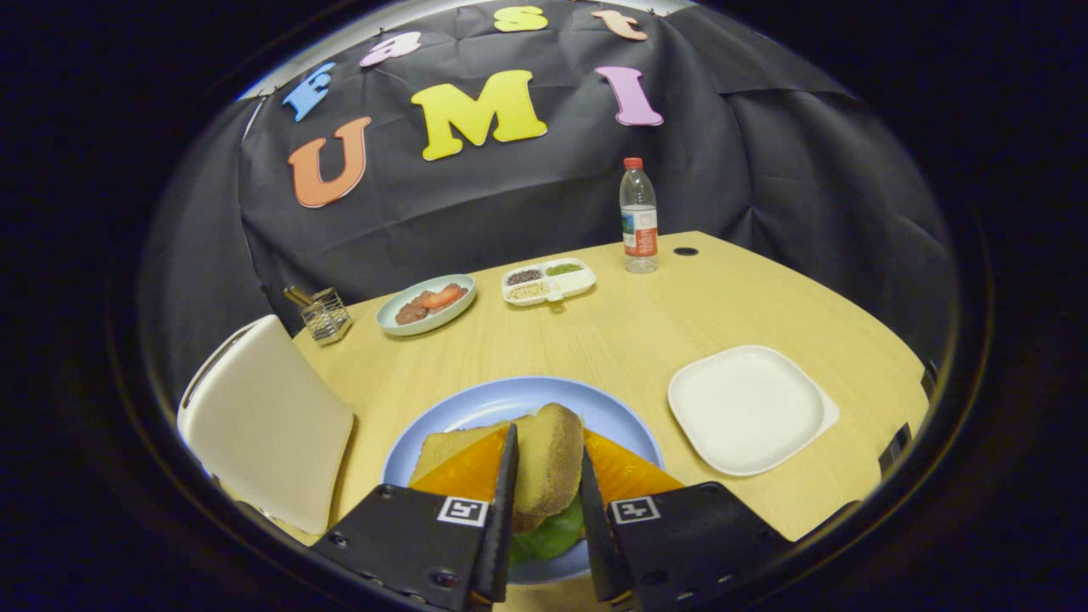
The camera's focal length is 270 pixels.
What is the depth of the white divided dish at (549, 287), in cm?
49.4
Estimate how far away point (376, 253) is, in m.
0.66
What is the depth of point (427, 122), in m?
0.53
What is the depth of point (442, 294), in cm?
50.3
